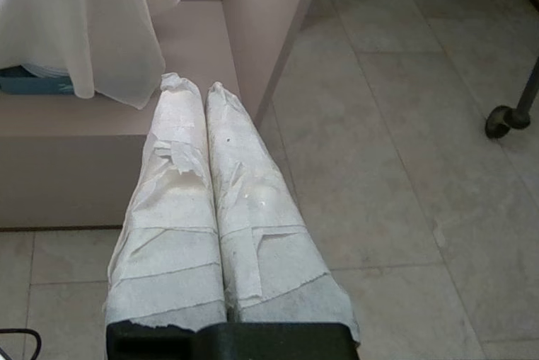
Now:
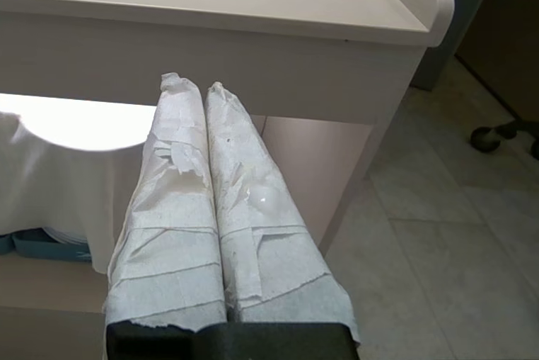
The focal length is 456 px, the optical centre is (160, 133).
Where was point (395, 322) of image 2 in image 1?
[354, 140]
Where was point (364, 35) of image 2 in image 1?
out of view
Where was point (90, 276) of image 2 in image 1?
[74, 108]
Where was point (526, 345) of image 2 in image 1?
[465, 151]
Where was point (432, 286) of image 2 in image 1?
[389, 109]
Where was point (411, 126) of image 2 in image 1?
out of view
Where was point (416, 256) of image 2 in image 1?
[377, 84]
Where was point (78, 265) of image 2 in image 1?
[61, 97]
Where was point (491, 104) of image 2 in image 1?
out of view
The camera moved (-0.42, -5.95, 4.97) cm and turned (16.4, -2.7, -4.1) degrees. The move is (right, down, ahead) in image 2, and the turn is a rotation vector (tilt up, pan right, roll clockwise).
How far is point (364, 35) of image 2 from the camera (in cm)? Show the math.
Same point in image 1: out of view, so can't triangulate
Depth ≈ 37.8 cm
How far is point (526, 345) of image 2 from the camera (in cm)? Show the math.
Same point in image 1: (465, 151)
Lens distortion: too large to triangulate
Depth ≈ 115.2 cm
